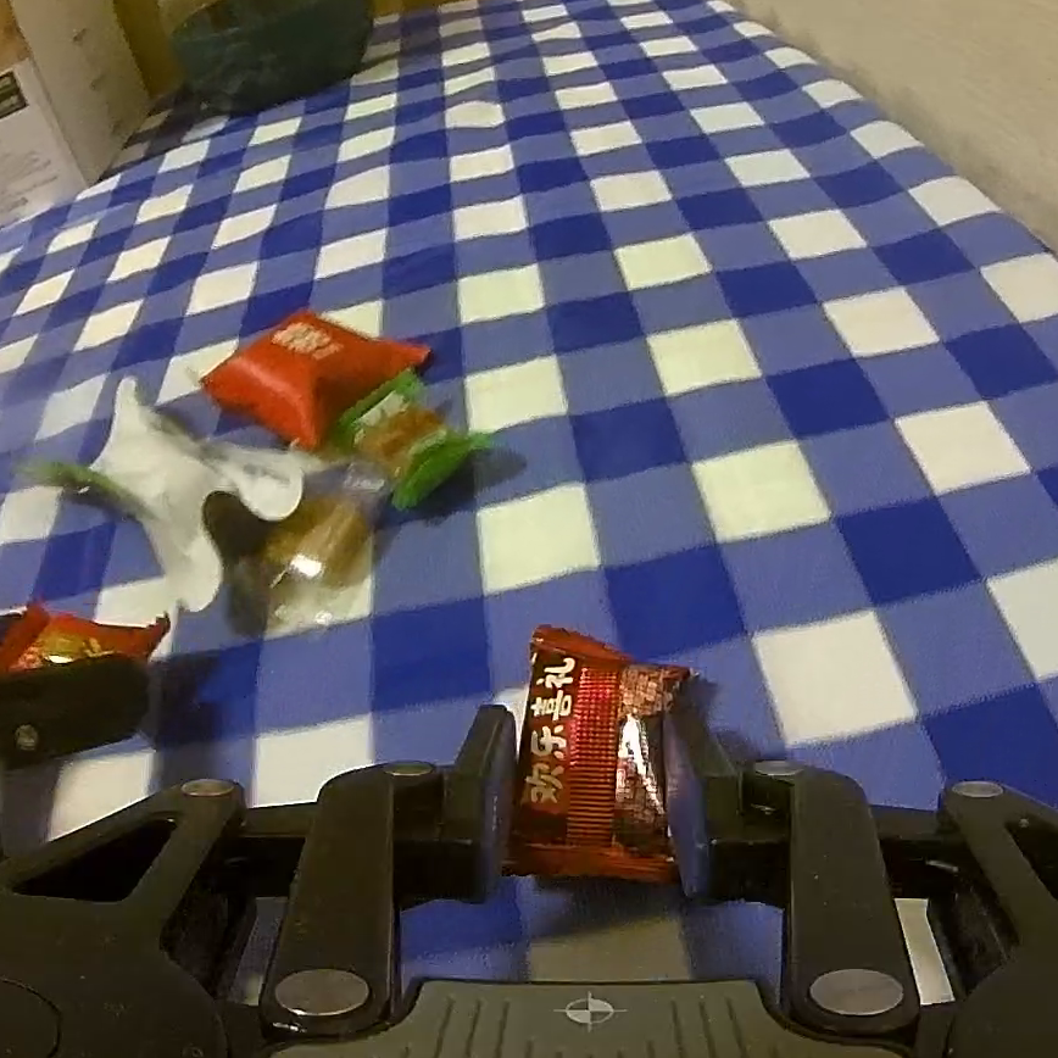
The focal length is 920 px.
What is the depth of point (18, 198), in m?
0.447
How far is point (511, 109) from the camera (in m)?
0.414
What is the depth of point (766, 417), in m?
0.237
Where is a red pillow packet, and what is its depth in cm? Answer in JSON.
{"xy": [44, 638], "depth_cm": 18.1}
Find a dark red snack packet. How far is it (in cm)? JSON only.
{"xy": [586, 814], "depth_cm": 13.9}
